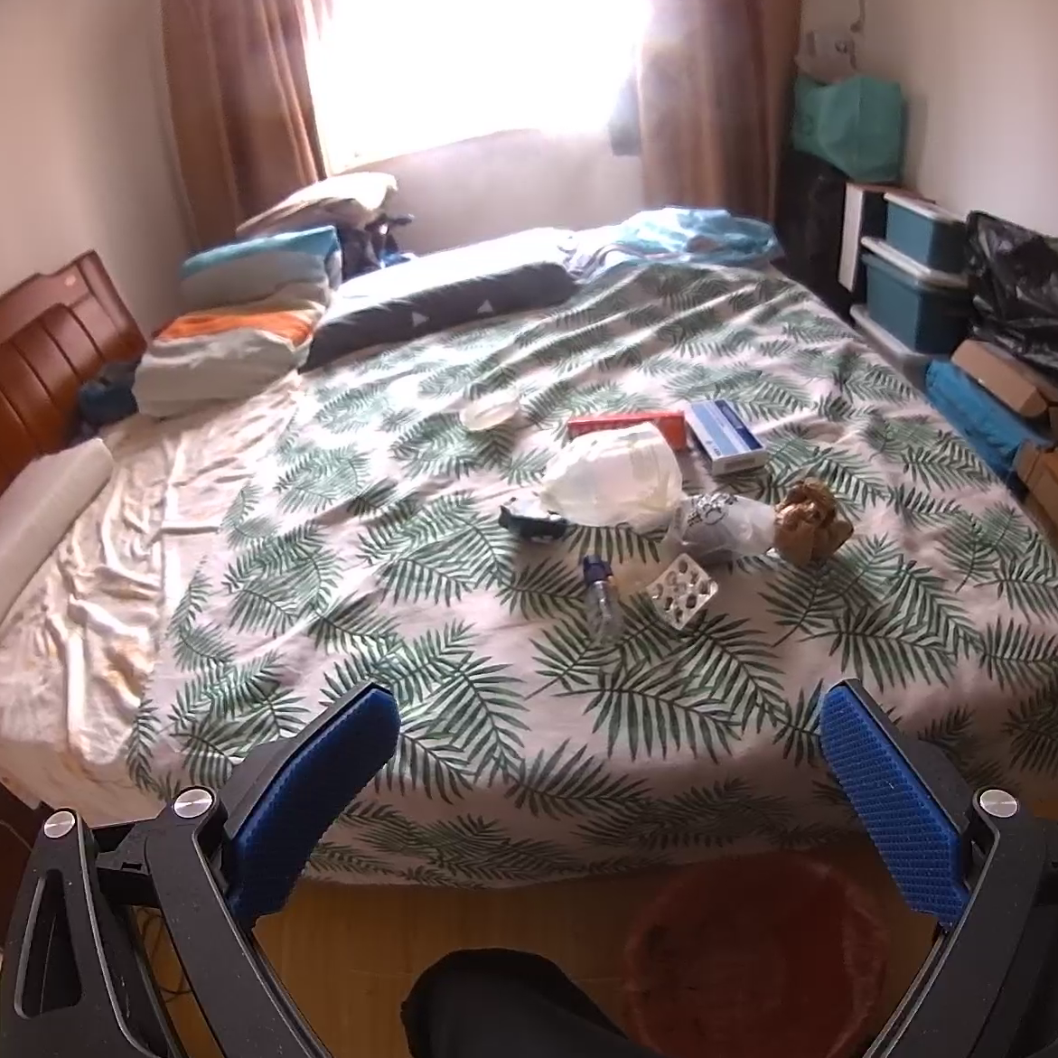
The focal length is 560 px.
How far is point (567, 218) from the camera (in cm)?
200.7
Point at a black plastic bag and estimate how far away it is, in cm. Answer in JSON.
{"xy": [1024, 288], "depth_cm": 98.2}
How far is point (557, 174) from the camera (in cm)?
187.4
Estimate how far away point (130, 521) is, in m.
0.75
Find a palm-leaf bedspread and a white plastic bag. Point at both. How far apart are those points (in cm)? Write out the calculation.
Palm-leaf bedspread: pixel (552, 753), depth: about 40.0 cm
White plastic bag: pixel (612, 476), depth: about 52.8 cm
Offset across the image: about 22.7 cm
Depth offset = 52.8 - 40.0 = 12.8 cm
Straight-line distance = sqrt(offset across the image^2 + depth offset^2) = sqrt(22.7^2 + 12.8^2) = 26.1 cm
